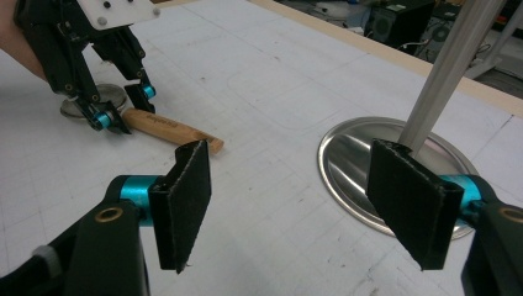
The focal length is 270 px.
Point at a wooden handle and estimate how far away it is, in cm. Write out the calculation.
Pixel: (172, 131)
Endpoints: (169, 141), (176, 121)
Size in pixels = √((176 - 169)² + (141 - 121)²) = 21 px
Real size ≈ 2.1 cm
Distance = focal length × real size / size in pixels = 270 × 2.1 / 21 = 27.0 cm
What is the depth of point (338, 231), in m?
0.20
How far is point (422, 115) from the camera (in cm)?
20.0
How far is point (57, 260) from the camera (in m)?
0.06
